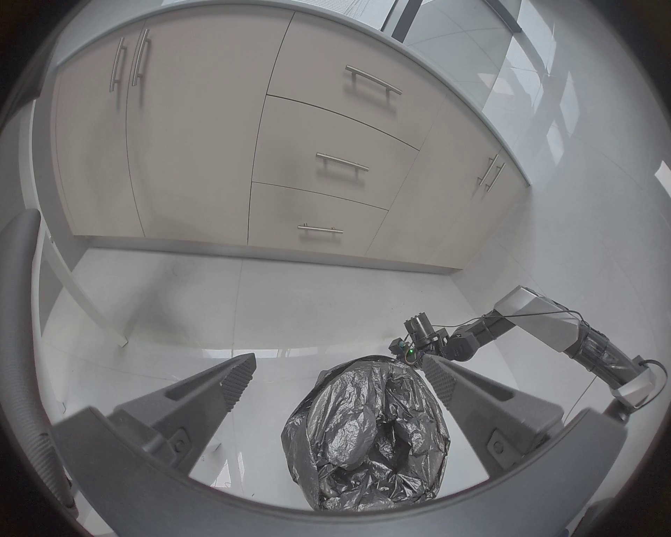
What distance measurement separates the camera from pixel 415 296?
0.870 metres

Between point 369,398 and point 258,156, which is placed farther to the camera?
point 258,156

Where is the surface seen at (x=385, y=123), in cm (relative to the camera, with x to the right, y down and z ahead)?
(13.7, -38.9, 39.7)

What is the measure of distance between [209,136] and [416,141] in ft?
1.847

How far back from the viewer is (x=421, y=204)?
62.0 cm

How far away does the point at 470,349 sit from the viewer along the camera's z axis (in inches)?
10.78

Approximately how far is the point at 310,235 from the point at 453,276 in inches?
41.96

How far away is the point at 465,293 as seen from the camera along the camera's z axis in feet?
3.401

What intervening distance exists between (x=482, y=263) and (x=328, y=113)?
3.766ft

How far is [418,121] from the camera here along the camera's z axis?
400 millimetres

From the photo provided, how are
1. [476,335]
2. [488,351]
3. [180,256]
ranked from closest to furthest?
1. [476,335]
2. [180,256]
3. [488,351]

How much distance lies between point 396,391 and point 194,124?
0.707 meters

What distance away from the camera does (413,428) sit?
199 mm

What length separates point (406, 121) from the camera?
0.399 meters

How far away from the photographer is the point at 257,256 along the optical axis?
698mm

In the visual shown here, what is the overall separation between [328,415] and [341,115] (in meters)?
0.601

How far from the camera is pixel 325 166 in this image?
0.459m

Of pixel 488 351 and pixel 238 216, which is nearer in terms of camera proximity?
pixel 238 216

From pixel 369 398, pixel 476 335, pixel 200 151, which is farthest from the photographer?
pixel 200 151

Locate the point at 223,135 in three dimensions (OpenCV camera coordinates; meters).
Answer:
(-0.270, -0.320, 0.333)

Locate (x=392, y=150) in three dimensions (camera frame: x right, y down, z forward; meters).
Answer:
(0.166, -0.343, 0.457)

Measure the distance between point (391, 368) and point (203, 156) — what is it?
63.2cm

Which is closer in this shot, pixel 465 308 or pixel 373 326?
pixel 373 326
